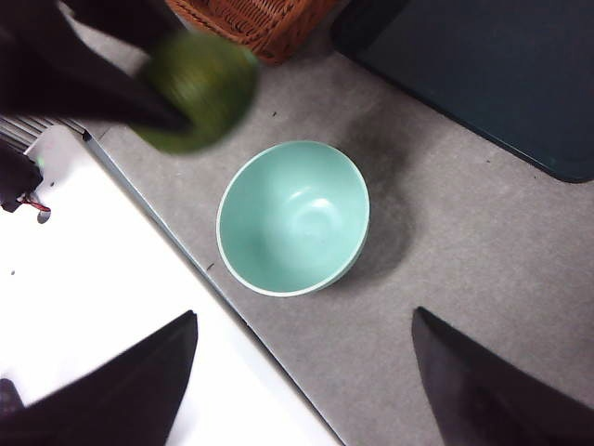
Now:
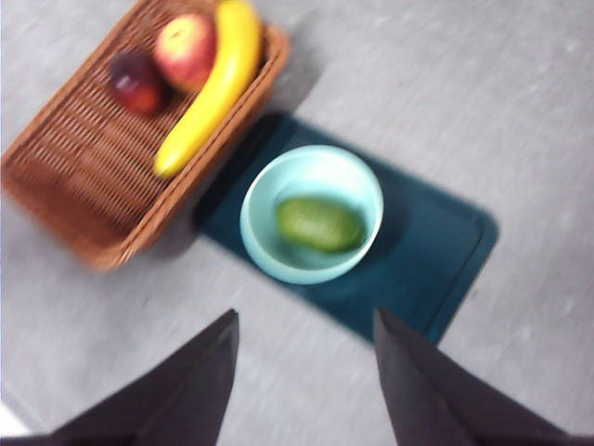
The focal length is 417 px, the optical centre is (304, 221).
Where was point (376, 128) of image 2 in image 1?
out of view
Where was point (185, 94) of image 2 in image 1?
out of view
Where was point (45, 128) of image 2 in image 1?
out of view
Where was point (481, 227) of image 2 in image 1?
out of view
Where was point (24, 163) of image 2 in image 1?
out of view
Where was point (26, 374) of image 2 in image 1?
[156, 174]
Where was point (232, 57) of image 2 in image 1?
out of view
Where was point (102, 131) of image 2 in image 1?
out of view
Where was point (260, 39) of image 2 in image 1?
out of view
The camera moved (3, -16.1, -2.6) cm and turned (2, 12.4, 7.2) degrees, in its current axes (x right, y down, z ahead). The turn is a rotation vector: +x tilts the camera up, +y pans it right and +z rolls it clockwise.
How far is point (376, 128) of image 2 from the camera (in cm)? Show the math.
Match in image 1: out of view, so can't triangulate
Estimated depth ≈ 43.1 cm
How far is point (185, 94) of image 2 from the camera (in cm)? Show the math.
Match in image 1: out of view, so can't triangulate
Estimated depth ≈ 47.1 cm
